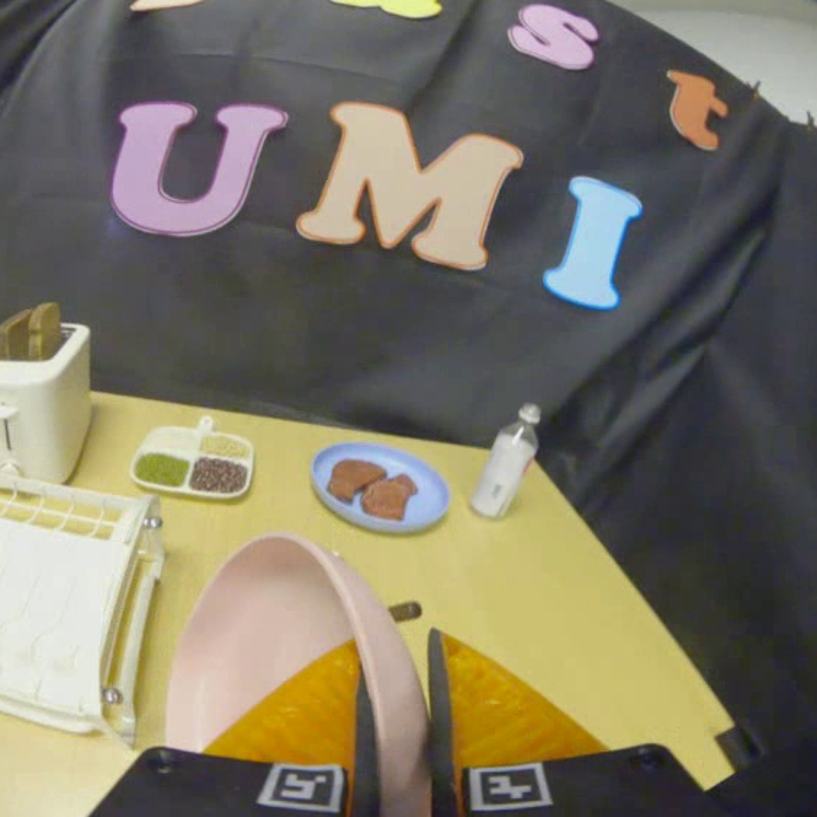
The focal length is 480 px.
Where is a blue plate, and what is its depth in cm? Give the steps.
Pixel: (431, 499)
Endpoints: (310, 470), (448, 505)
Size in the image = sqrt((448 - 310)^2 + (505 - 470)^2) = 142 px
Physical size ≈ 20.5 cm
Depth = focal length * physical size / size in the image = 480 * 20.5 / 142 = 69.3 cm
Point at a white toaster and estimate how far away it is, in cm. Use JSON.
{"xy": [25, 395], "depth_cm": 38.6}
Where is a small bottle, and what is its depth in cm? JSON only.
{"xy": [514, 446], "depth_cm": 65.5}
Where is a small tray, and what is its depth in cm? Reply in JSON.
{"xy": [192, 446], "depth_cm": 64.0}
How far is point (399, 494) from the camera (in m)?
0.671
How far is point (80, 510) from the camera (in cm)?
45.9
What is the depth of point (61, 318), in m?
0.710
